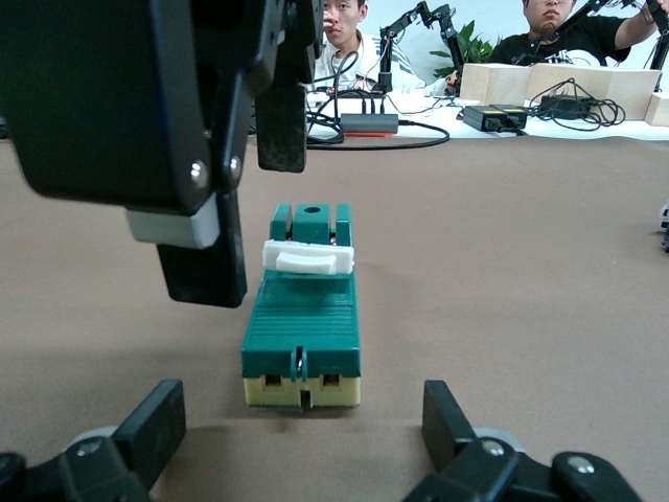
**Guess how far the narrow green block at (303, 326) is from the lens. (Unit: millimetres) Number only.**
153

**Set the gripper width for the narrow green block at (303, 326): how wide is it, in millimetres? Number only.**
43

